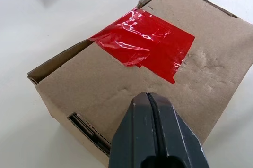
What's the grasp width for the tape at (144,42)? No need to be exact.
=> ~0.06 m.
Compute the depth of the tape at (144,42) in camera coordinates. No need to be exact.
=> ~0.13 m.
